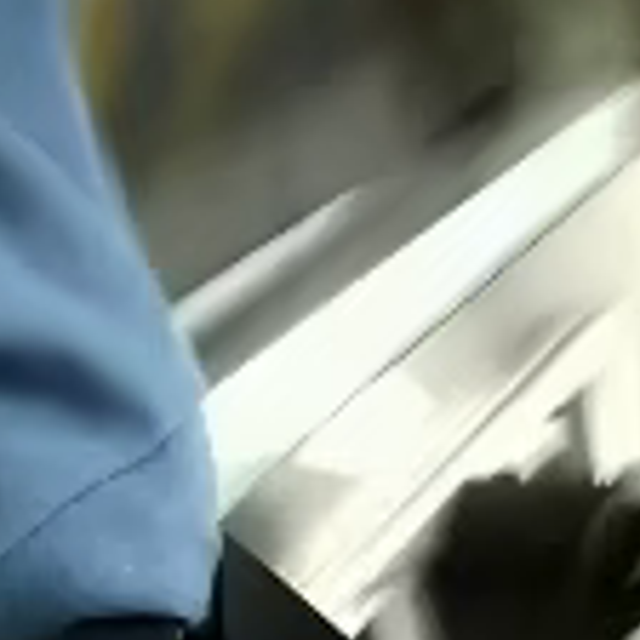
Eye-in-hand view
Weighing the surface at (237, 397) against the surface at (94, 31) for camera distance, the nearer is the surface at (94, 31).
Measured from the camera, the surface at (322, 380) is 0.541 meters away.
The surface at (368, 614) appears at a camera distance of 0.554 meters.
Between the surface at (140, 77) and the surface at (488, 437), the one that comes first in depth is the surface at (140, 77).
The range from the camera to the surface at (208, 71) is 0.474 meters.
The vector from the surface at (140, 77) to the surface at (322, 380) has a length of 0.152 meters.
